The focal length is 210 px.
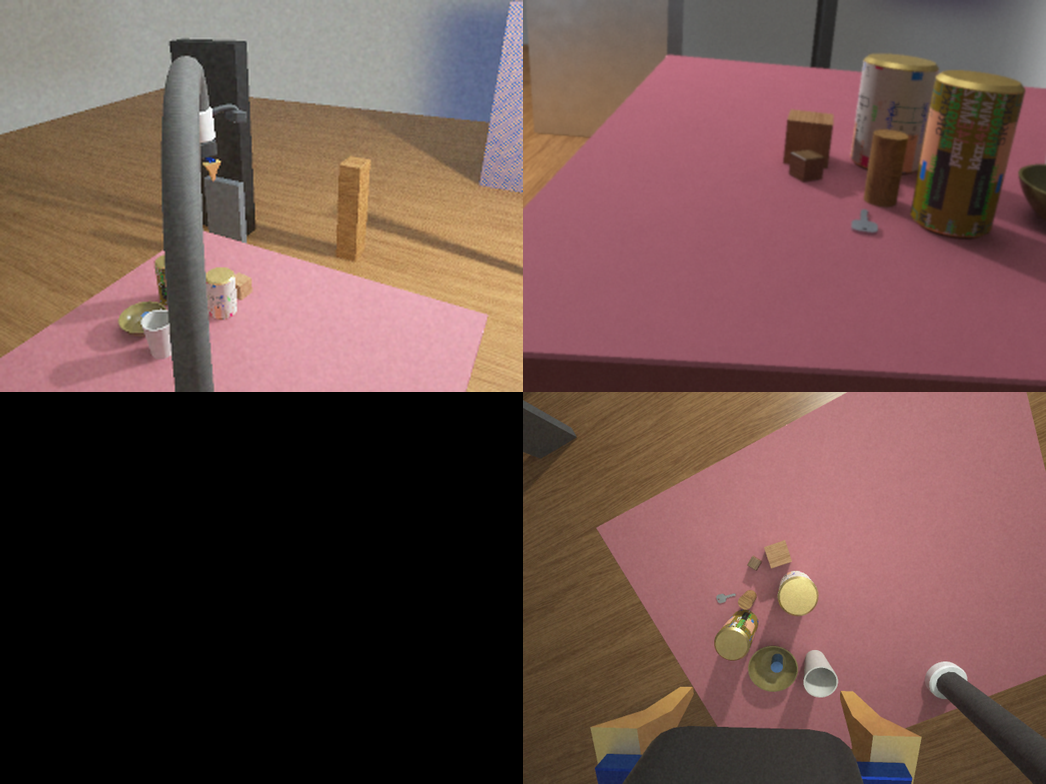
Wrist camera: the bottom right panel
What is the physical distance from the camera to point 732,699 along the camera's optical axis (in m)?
0.532

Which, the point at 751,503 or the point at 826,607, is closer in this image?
the point at 751,503

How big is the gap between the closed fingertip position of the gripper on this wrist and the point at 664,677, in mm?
1430

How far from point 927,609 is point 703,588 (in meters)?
0.525

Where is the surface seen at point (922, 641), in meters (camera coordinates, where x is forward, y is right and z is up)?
(0.500, 0.332, -0.129)

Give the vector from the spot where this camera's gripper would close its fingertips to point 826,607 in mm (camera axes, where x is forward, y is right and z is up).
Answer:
(366, 109, 14)

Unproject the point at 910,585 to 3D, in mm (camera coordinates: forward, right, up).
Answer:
(476, 290, 7)

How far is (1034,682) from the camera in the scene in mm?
1241

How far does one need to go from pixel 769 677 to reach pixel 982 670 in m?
0.526

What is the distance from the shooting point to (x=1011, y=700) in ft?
4.143

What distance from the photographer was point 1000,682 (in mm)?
517

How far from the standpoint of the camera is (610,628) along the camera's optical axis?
1207 mm

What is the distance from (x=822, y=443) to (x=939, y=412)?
9.41 inches

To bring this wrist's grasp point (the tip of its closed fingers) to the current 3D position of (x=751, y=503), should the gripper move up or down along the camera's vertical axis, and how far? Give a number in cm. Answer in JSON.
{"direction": "up", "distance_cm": 24.4}

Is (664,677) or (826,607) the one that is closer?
(826,607)

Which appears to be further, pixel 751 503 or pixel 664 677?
pixel 664 677

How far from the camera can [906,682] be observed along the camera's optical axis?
20.43 inches

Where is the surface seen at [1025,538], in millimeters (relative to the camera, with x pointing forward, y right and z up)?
(455, 530, 108)

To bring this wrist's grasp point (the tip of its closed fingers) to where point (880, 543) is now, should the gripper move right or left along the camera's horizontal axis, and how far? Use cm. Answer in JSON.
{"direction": "right", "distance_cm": 22.4}

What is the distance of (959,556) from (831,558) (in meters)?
0.286

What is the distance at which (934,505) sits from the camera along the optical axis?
0.445 metres

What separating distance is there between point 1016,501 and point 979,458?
0.125 m

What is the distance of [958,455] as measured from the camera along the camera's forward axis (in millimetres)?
427

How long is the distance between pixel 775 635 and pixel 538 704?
71.98 inches

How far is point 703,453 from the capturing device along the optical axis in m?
1.038
